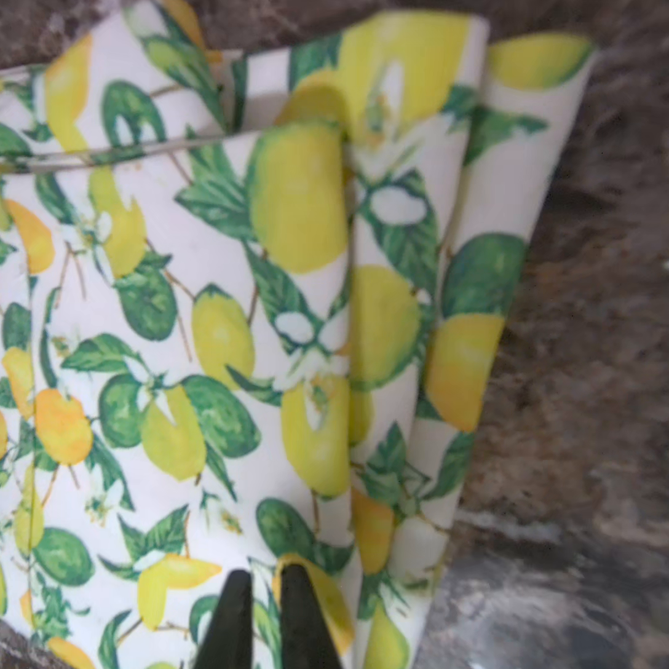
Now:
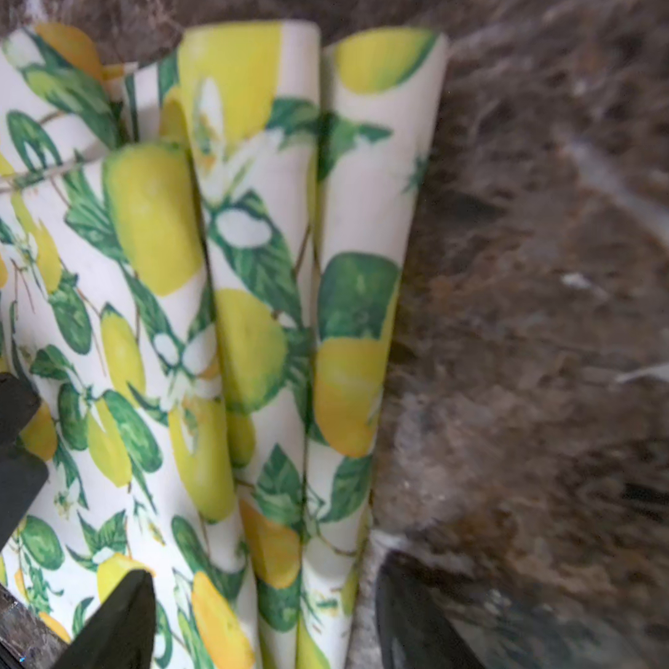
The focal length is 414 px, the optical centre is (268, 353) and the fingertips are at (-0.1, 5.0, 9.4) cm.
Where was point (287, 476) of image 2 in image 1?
[398, 453]
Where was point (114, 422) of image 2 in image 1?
[192, 409]
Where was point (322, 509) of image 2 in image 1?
[426, 486]
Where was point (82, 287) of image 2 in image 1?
[173, 269]
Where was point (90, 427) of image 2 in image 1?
[149, 419]
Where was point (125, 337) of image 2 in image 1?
[230, 319]
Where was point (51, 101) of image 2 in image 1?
[171, 74]
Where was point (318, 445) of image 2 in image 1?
[429, 422]
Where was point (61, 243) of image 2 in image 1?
[156, 223]
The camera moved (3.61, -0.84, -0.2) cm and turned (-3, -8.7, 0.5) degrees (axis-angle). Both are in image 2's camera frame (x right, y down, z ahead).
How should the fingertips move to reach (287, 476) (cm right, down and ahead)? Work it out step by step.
Match in image 1: (398, 453)
Lens distortion: small
Without the rotation = (398, 453) rotated by (3, 8.7, -0.5) degrees = (470, 434)
Disparity in x = 470 - 287 = 183 px
Pixels from centre = 470 - 268 = 202 px
Depth = (focal length * move right - pixels from centre * move ahead) / disparity = (414 * 3.61 - 202 * (-0.2)) / 183 = (1494.54 - (-40.4)) / 183 = 1534.94 / 183 = 8.4 cm
Right of the camera ≈ 0.4 cm
Down from the camera ≈ 2.3 cm
Offset = (right, down, depth) - fingertips = (0.4, 2.3, 8.4) - (-0.1, 5.0, 9.4) = (0.5, -2.7, -1.0) cm
Between the fingers? no
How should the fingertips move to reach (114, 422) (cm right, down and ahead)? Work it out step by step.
Match in image 1: (192, 409)
Lens distortion: small
Without the rotation = (192, 409) rotated by (3, 8.7, -0.5) degrees = (256, 387)
Disparity in x = 256 - 114 = 142 px
Pixels from centre = 256 - 268 = -12 px
Depth = (focal length * move right - pixels from centre * move ahead) / disparity = (414 * 3.61 - (-12) * (-0.2)) / 142 = (1494.54 - 2.4) / 142 = 1492.14 / 142 = 10.5 cm
Right of the camera ≈ -3.9 cm
Down from the camera ≈ 1.6 cm
Offset = (right, down, depth) - fingertips = (-3.9, 1.6, 10.5) - (-0.1, 5.0, 9.4) = (-3.8, -3.4, 1.1) cm
Between the fingers? no
